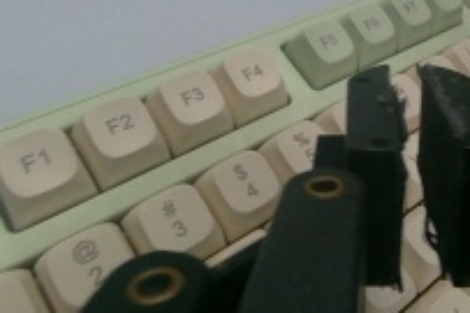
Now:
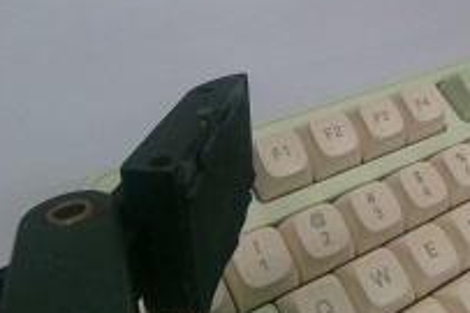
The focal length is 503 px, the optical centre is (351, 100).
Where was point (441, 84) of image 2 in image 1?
[286, 46]
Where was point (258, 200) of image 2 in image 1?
[6, 229]
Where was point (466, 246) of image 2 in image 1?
hidden
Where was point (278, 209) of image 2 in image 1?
[39, 239]
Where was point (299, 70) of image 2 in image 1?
[123, 39]
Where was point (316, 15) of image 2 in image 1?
out of view
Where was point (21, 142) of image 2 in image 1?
out of view
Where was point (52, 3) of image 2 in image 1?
out of view
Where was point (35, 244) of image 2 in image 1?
on the gripper
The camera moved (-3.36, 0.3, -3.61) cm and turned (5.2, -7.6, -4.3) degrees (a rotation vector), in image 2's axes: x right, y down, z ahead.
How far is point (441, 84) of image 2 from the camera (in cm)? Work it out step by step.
Same point in image 1: (286, 46)
Lens distortion: small
Corrected for the turn = (286, 46) rotated by (-5.2, 7.6, 4.3) degrees = (356, 90)
Shift in x = 356 − 441 = -85 px
Pixels from centre = 356 − 351 = 5 px
Depth = (focal length × move right − pixels from centre × move ahead) ÷ shift = (503 × (-3.36) − 5 × (-3.61)) ÷ (-85) = (-1690.08 − (-18.05)) ÷ (-85) = -1672.03 ÷ (-85) = 19.7 cm
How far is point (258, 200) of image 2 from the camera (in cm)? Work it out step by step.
Same point in image 1: (6, 229)
Lens distortion: too large to triangulate
Estimated depth ≈ 14.9 cm
